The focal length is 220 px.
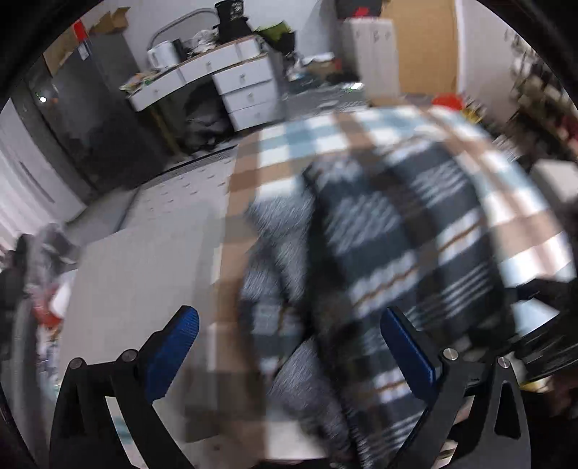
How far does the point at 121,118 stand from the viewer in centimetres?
103.0

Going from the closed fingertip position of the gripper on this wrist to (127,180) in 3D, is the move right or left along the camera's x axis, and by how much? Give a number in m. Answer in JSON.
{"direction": "left", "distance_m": 1.356}

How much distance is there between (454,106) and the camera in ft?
3.721

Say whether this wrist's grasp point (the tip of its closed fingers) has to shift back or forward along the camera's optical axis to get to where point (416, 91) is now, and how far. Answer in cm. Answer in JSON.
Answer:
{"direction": "forward", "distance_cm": 134.7}

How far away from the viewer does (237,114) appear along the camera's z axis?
1276 mm

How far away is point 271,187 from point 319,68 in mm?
1156

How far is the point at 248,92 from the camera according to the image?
45.56 inches

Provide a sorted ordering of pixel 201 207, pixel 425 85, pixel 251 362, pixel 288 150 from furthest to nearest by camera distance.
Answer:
pixel 425 85 > pixel 288 150 > pixel 201 207 > pixel 251 362

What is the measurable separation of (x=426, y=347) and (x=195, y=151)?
71.52 inches

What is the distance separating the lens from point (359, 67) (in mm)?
1028

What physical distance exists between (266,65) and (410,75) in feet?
4.513

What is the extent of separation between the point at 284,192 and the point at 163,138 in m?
1.632

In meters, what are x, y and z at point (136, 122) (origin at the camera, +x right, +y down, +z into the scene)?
(-1.072, -0.872, 1.114)

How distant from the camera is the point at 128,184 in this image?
149.6cm

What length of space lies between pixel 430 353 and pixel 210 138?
1737 millimetres

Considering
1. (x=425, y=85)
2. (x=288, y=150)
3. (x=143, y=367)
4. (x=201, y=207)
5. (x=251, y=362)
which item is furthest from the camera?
(x=425, y=85)

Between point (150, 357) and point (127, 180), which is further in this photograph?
point (127, 180)

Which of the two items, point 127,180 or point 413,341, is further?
point 127,180

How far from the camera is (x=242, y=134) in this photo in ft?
4.794

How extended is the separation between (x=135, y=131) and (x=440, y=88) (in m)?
2.742

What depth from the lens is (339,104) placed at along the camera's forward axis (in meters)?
1.041

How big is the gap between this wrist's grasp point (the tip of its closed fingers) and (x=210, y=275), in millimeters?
190

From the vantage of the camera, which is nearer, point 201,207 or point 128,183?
point 201,207

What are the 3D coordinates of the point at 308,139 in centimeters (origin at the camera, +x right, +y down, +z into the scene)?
(4.6, -23.3, 44.9)

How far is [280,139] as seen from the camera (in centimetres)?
47.6

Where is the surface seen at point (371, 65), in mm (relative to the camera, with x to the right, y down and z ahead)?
(539, -1164, 1008)

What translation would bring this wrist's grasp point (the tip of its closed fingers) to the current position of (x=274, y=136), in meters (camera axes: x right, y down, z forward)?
(-0.033, -0.300, 0.363)
